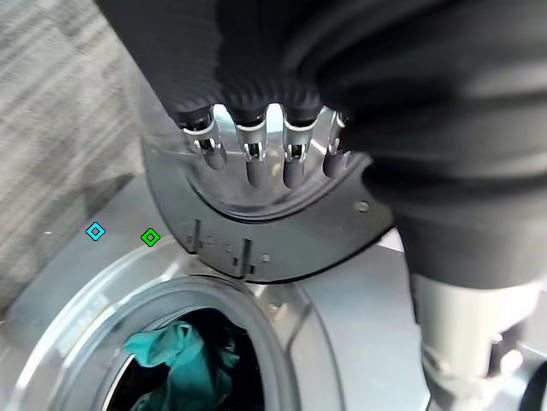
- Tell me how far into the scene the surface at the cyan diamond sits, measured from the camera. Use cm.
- about 45cm
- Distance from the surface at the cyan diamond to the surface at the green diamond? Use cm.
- about 12cm
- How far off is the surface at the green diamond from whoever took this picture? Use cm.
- about 41cm
